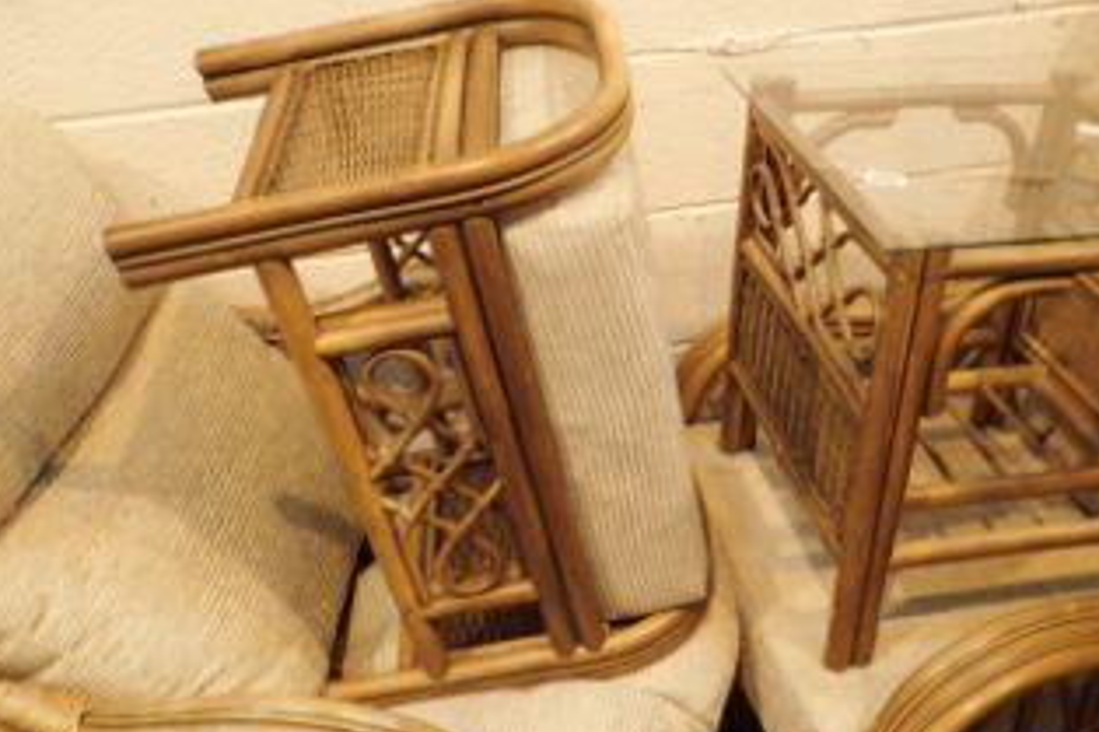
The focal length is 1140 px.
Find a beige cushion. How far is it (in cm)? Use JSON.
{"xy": [600, 355], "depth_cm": 84.4}
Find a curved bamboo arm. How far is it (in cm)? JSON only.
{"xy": [414, 187], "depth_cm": 73.6}
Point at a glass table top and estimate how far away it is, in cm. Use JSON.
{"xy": [1006, 152], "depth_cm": 107.1}
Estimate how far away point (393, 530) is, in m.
0.905
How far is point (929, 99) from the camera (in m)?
1.136
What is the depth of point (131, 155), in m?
1.235
